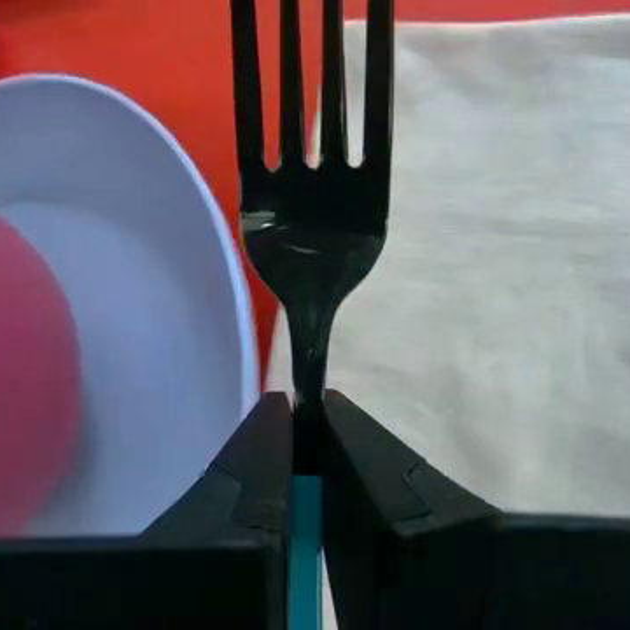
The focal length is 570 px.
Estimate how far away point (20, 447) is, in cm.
16.2
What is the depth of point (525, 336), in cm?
17.0
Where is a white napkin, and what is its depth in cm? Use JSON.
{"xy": [541, 329], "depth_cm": 16.8}
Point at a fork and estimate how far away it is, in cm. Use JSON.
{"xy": [312, 207], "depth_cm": 10.0}
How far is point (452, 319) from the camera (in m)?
0.181
